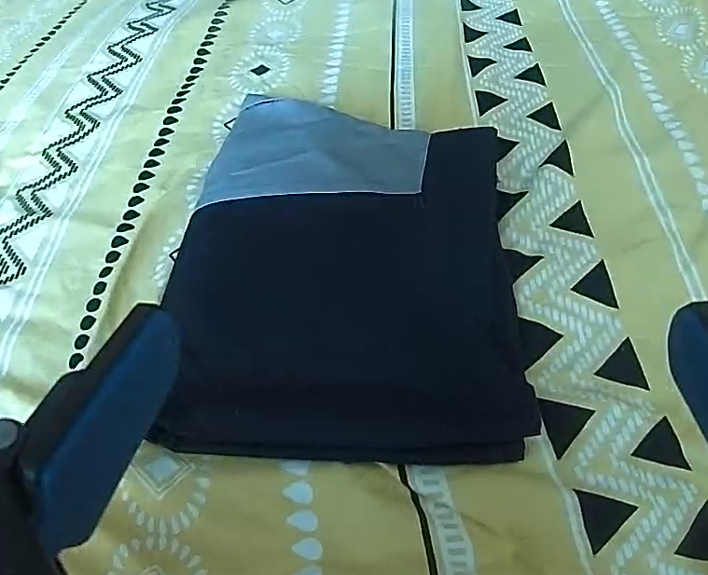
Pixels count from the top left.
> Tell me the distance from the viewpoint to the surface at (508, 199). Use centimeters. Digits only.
46.6
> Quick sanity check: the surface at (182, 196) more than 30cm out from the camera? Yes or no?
Yes
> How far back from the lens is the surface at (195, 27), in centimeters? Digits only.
71.8
